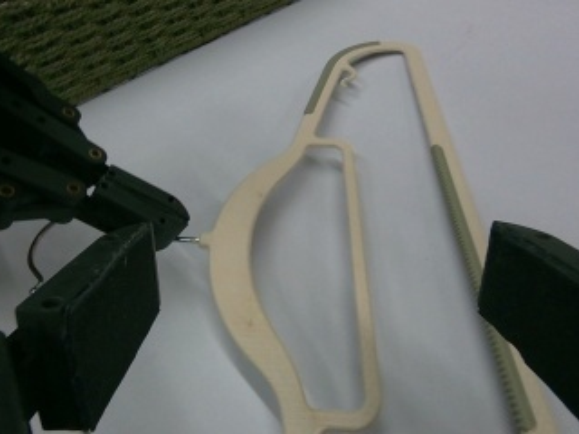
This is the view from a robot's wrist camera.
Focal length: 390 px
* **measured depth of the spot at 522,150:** 22.6cm.
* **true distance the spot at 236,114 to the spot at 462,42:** 19.0cm.
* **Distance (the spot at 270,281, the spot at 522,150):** 16.2cm.
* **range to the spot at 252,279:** 18.3cm.
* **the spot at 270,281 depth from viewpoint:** 19.0cm.
